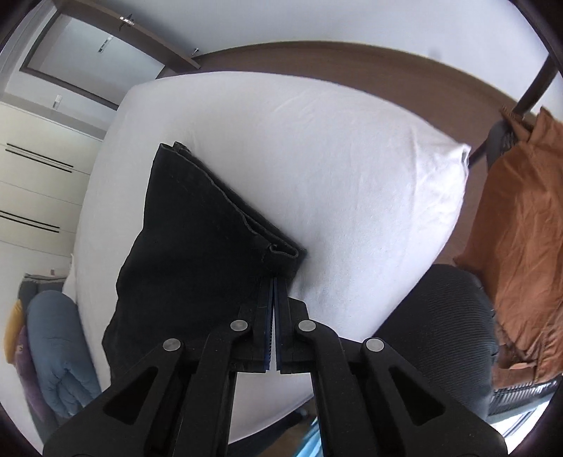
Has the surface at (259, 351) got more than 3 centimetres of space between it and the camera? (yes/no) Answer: Yes
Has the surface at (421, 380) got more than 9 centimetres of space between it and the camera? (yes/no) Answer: No
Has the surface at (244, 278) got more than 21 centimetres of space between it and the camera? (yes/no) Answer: No
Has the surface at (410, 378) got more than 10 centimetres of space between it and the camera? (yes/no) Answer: No
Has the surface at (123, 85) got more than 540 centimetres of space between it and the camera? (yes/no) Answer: No
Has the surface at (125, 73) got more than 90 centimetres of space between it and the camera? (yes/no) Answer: Yes
